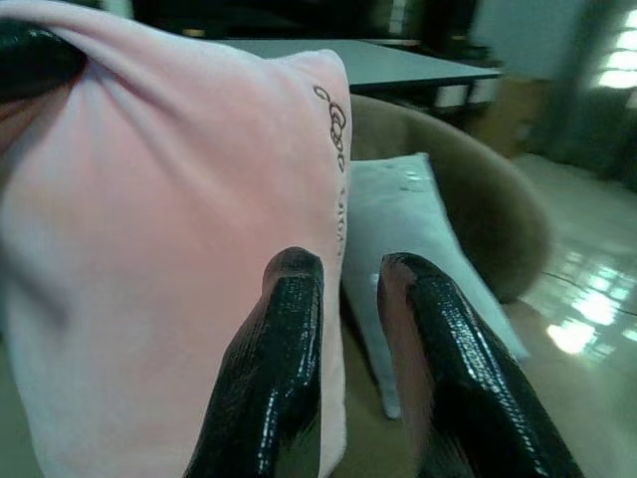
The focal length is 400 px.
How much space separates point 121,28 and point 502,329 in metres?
0.59

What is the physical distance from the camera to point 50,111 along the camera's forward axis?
173 mm

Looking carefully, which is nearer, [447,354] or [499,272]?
[447,354]

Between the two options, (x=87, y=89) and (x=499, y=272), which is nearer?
(x=87, y=89)

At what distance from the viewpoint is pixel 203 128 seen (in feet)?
0.63

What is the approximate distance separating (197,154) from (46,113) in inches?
2.49

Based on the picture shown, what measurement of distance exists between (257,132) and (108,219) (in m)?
0.08

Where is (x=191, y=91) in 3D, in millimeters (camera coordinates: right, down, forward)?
(-59, -68, 189)

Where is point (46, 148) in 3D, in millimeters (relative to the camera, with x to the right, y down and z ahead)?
(-116, -37, 172)

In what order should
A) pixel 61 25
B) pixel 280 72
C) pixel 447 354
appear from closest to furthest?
pixel 447 354, pixel 61 25, pixel 280 72

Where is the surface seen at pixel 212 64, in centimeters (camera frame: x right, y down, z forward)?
(-5.2, -8.4, 19.9)

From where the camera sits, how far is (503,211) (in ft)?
2.52

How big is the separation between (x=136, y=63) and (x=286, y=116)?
0.260ft

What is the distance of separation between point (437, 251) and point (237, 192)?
45.7 cm

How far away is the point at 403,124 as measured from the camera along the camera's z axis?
2.665 feet

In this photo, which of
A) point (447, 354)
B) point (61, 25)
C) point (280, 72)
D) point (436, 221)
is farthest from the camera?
point (436, 221)

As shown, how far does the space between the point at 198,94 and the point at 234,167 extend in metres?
0.04

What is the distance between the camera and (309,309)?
7.1cm

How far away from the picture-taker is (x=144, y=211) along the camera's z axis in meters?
0.18

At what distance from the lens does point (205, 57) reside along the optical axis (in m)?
0.20

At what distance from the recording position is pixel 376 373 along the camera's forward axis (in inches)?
21.19

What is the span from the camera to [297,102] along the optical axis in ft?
0.78

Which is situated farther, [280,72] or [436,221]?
[436,221]
